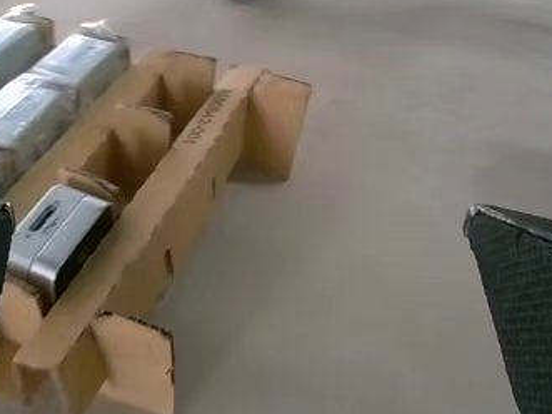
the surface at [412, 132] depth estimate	33.6 centimeters
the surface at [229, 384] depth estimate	22.1 centimeters
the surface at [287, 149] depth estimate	29.3 centimeters
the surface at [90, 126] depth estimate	26.3 centimeters
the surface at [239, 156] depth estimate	29.3 centimeters
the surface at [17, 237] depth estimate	20.1 centimeters
